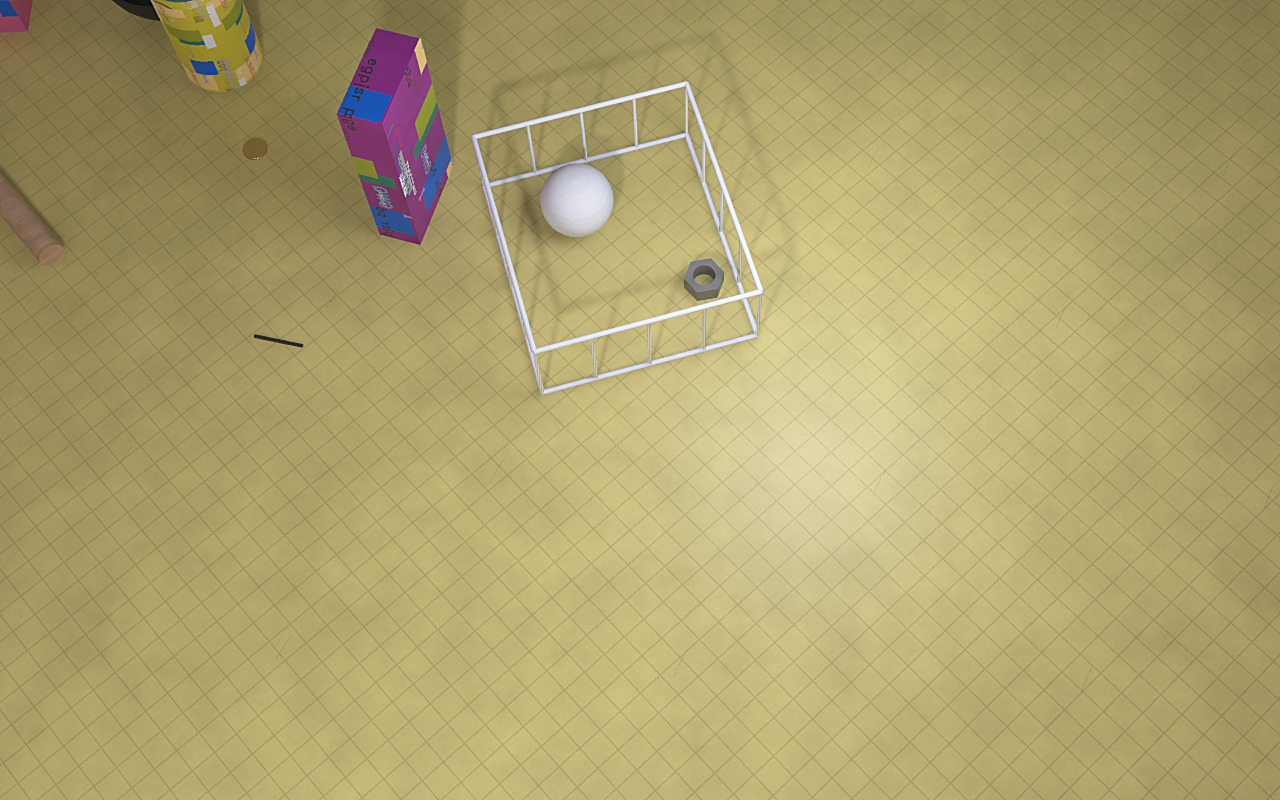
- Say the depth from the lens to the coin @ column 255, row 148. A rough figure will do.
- 5 feet
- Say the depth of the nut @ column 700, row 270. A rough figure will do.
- 5 feet
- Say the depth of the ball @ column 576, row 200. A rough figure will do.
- 5 feet
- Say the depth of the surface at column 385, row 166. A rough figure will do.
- 4 feet
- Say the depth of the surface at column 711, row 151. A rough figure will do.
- 5 feet
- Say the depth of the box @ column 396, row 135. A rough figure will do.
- 4 feet
